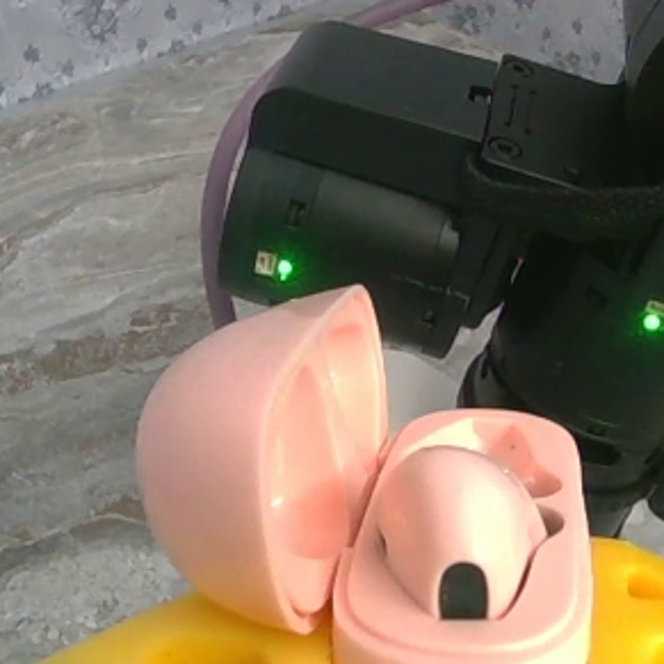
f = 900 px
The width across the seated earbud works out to 14 mm.
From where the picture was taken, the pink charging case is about 70 mm away.
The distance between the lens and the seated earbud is 68 mm.
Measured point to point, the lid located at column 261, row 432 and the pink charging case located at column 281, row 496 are 6 mm apart.
